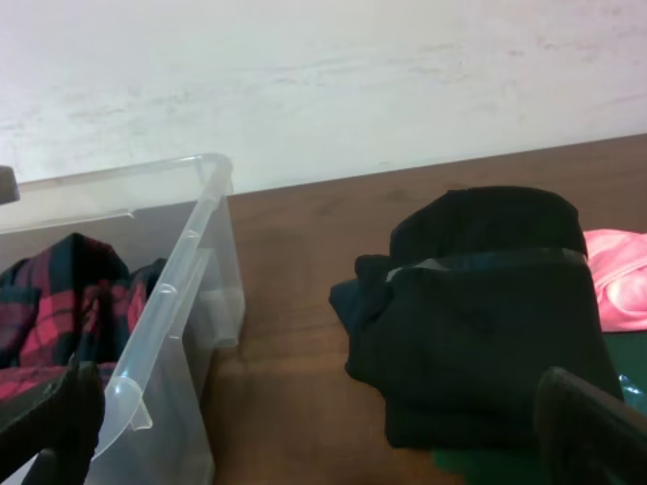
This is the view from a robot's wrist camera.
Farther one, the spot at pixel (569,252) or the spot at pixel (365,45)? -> the spot at pixel (365,45)
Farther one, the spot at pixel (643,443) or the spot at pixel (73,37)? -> the spot at pixel (73,37)
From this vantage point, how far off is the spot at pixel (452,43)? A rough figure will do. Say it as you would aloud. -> fifty-four centimetres
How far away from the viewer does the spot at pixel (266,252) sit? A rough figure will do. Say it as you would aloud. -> forty-eight centimetres
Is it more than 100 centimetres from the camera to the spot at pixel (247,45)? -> no
